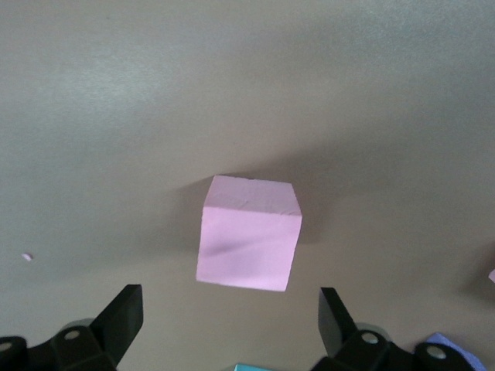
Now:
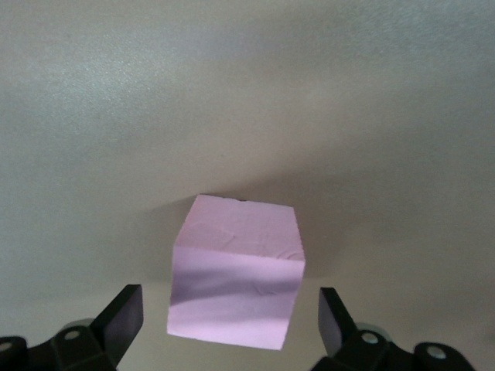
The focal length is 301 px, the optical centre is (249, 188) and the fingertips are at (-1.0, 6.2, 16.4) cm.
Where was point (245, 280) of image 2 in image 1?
[257, 232]
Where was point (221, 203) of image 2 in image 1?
[234, 180]
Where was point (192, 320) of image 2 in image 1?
[216, 267]
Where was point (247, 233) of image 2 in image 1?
[257, 199]
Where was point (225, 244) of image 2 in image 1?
[241, 206]
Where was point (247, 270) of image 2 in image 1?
[258, 224]
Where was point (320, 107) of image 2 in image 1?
[311, 102]
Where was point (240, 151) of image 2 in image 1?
[248, 139]
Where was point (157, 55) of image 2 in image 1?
[183, 64]
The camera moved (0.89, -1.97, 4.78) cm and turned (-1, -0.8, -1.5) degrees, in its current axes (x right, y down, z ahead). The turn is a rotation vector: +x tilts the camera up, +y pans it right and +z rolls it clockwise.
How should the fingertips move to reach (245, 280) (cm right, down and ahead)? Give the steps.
Match in image 1: (257, 232)
Lens distortion: small
Corrected for the turn = (257, 232) rotated by (1, 0.8, 1.5) degrees = (260, 227)
Shift in y = 227 - 280 = -53 px
Pixels from centre = 227 - 188 = 39 px
Depth = (focal length × move down - pixels from centre × move ahead) / shift = (301 × (-1.97) - 39 × 4.78) / (-53) = (-592.97 - 186.42) / (-53) = -779.39 / (-53) = 14.7 cm
Right of the camera = (x - centre x) × depth / focal length = (245 - 249) × 14.7 / 301 = -0.2 cm
Down from the camera = (y - centre y) × depth / focal length = (280 - 188) × 14.7 / 301 = 4.5 cm
Offset = (right, down, depth) - fingertips = (-0.2, 4.5, 14.7) - (-1.0, 6.2, 16.4) = (0.8, -1.7, -1.7) cm
Is that point where the fingertips would close? no
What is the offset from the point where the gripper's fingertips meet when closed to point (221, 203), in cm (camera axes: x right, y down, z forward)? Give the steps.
Match in image 1: (234, 180)
Lens distortion: small
Corrected for the turn = (234, 180) rotated by (1, 0.8, 1.5) degrees = (238, 174)
Shift in y = 174 - 203 = -29 px
Pixels from centre = 174 - 188 = -14 px
Depth = (focal length × move down - pixels from centre × move ahead) / shift = (301 × (-1.97) - (-14) × 4.78) / (-29) = (-592.97 - (-66.92)) / (-29) = -526.05 / (-29) = 18.1 cm
Right of the camera = (x - centre x) × depth / focal length = (221 - 249) × 18.1 / 301 = -1.7 cm
Down from the camera = (y - centre y) × depth / focal length = (203 - 188) × 18.1 / 301 = 0.9 cm
Offset = (right, down, depth) - fingertips = (-1.7, 0.9, 18.1) - (-1.0, 6.2, 16.4) = (-0.7, -5.3, 1.7) cm
Is that point where the fingertips would close? no
